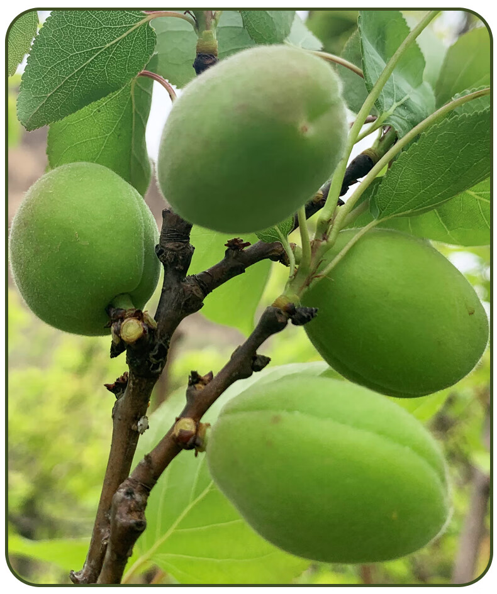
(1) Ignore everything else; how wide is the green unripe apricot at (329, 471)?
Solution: About 2.8cm, judging by the image.
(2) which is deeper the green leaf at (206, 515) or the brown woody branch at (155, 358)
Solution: The green leaf is more distant.
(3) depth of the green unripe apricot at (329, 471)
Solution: It's roughly 15.3cm from the lens.
